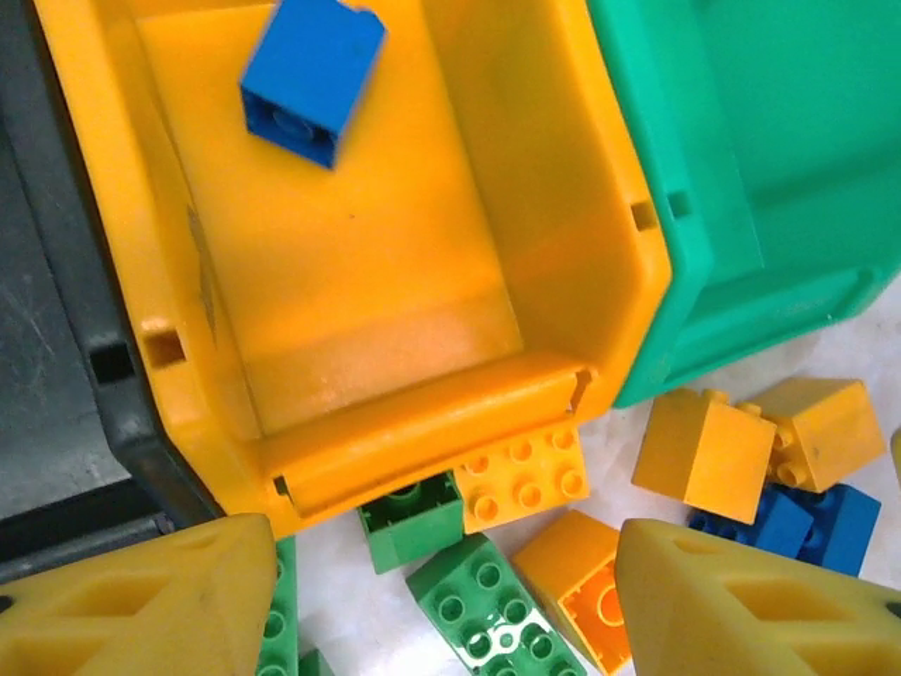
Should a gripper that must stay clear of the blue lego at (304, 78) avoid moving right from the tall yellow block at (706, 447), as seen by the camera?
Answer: no
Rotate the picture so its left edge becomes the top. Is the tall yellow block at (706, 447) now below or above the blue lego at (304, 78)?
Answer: below
